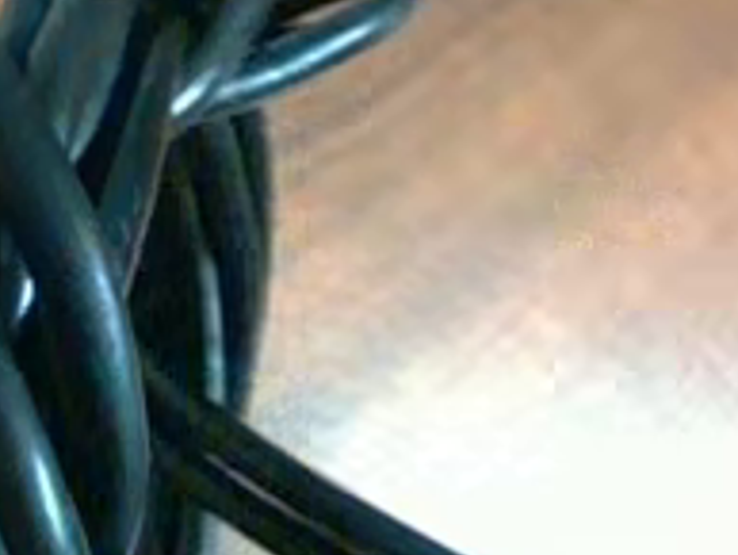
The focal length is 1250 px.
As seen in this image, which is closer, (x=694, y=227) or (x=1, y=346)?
(x=1, y=346)

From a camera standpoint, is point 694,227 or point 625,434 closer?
point 625,434

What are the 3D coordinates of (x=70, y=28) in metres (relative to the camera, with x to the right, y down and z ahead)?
(-0.026, -0.022, 0.105)

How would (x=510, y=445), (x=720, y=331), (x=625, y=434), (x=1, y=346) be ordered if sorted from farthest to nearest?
(x=720, y=331) > (x=625, y=434) > (x=510, y=445) > (x=1, y=346)

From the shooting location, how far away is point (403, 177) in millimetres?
410

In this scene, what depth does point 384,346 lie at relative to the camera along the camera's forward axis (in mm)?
382

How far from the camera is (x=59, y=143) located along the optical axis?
9.5 cm

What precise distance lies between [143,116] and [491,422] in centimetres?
29.7

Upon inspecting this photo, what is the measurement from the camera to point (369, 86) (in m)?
0.416

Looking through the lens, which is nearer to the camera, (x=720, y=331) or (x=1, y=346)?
(x=1, y=346)

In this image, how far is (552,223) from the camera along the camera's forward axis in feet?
1.446

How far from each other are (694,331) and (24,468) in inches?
15.62

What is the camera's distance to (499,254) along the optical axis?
1.383 feet

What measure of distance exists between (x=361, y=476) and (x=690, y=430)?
13.2 centimetres

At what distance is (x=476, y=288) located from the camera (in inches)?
16.13

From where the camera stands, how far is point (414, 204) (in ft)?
1.341

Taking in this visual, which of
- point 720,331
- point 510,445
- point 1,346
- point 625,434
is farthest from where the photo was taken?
point 720,331

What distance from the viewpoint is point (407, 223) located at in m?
0.404

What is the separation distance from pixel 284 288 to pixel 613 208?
0.145 metres

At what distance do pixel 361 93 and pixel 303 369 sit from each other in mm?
101

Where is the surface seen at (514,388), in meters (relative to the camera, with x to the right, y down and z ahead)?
(0.042, 0.034, 0.405)

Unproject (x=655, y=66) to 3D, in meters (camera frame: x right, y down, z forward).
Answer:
(0.105, -0.080, 0.504)

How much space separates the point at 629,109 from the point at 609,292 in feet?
0.260
